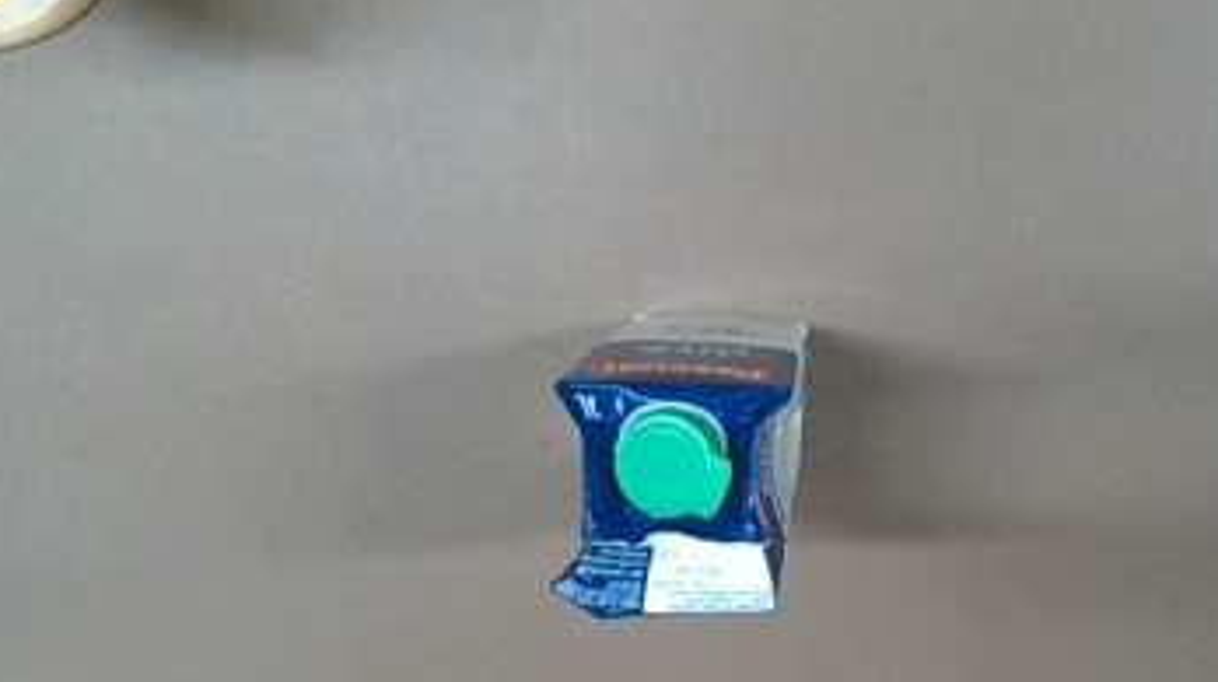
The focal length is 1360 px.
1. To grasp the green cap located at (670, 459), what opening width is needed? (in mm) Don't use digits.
thirty-four millimetres
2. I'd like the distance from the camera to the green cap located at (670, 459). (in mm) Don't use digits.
three hundred ninety-five millimetres
